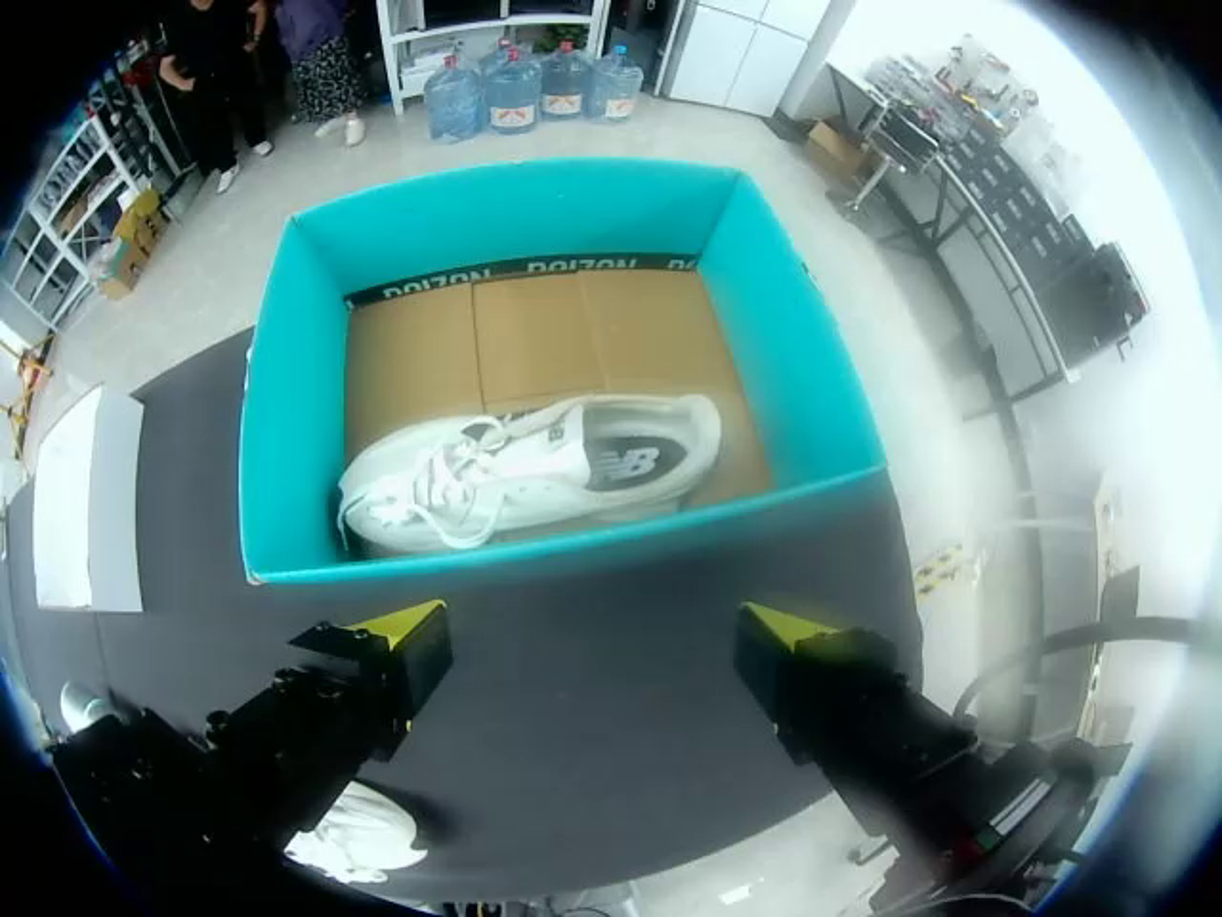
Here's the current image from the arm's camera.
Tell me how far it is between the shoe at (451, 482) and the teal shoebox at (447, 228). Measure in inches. 8.9 in
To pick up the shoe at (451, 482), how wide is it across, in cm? 7.1 cm
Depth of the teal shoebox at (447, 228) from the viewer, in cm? 29.4 cm
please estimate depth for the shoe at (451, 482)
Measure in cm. 25.3 cm
